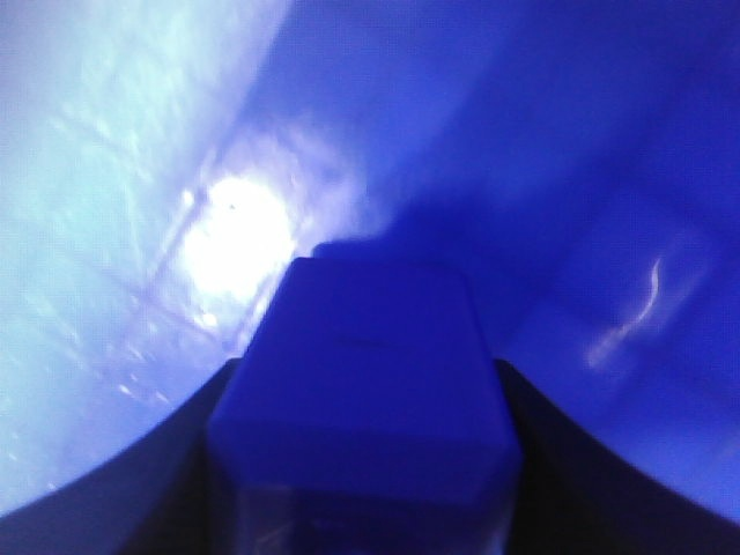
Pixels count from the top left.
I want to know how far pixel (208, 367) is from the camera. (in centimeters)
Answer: 17.0
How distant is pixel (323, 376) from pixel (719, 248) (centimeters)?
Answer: 11.3
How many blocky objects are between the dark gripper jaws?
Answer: One
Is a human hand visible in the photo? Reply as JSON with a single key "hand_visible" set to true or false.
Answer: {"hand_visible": false}
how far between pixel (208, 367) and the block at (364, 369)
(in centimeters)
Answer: 9.1
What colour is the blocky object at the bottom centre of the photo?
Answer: Dark blue
